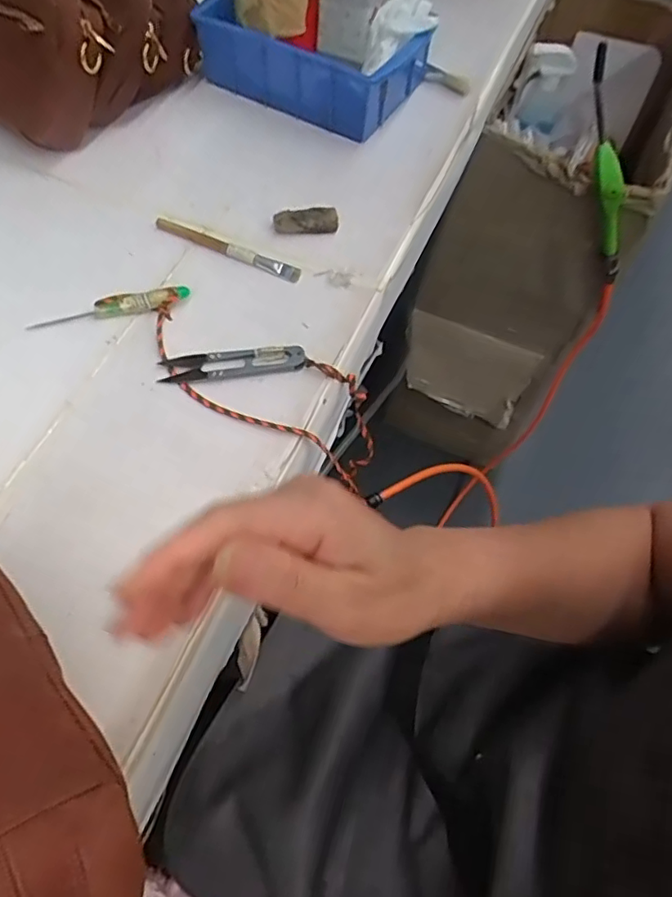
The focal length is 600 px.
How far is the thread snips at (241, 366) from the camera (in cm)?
42.5
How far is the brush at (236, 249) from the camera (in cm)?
47.9
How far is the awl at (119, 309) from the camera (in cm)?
44.3
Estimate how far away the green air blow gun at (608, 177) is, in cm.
64.6
